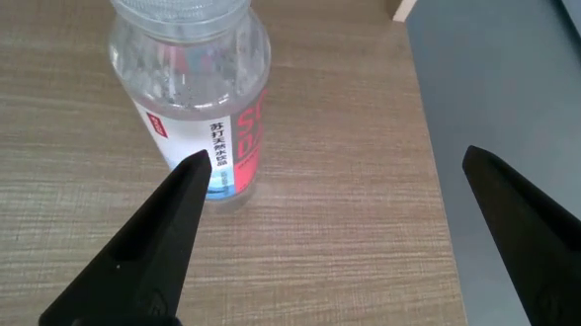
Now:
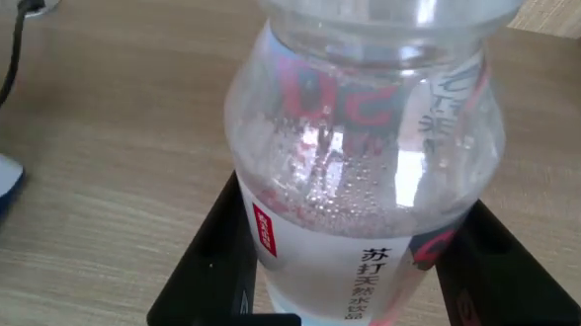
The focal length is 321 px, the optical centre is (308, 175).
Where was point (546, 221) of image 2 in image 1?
[338, 74]
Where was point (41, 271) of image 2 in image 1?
out of view
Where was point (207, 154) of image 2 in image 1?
[22, 44]
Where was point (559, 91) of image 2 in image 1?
out of view
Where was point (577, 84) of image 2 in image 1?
out of view
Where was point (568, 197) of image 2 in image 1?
[356, 56]
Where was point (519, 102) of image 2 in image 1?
out of view
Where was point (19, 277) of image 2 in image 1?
out of view
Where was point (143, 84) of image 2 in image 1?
out of view
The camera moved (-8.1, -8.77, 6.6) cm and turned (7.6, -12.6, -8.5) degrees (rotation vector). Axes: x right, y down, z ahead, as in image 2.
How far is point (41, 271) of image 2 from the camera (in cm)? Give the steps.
Match in image 1: out of view, so can't triangulate
Depth by eye: about 22.1 cm
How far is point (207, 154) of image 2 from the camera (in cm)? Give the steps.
Match in image 1: (22, 44)
Lens distortion: small
Corrected for the turn = (22, 44) rotated by (-7.6, 12.6, 8.5) degrees = (153, 77)
Disparity in y = 77 - 154 = -77 px
Pixels from centre = 77 - 175 = -98 px
Depth = (focal length * move down - pixels from centre * move ahead) / disparity = (321 * (-8.77) - (-98) * 6.6) / (-77) = (-2815.17 - (-646.8)) / (-77) = -2168.37 / (-77) = 28.2 cm
